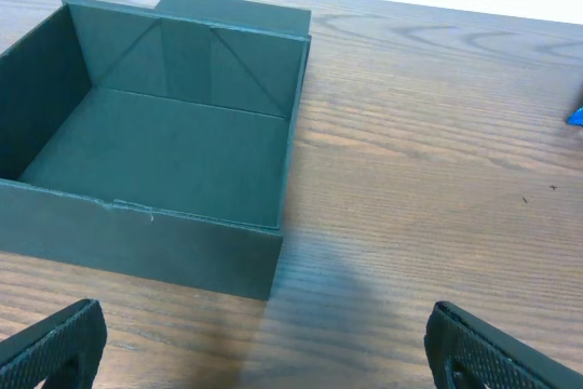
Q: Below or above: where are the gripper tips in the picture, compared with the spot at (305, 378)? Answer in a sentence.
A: In the picture, the gripper tips are above the spot at (305, 378).
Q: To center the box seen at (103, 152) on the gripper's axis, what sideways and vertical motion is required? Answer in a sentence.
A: Aligning the claw with the box seen at (103, 152) in the end effector's frame takes 5.0 inches left and 0.8 inches down.
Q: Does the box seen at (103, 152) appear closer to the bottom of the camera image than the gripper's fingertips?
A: No.
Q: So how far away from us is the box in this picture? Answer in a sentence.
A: The camera depth at the box is 11.0 inches.
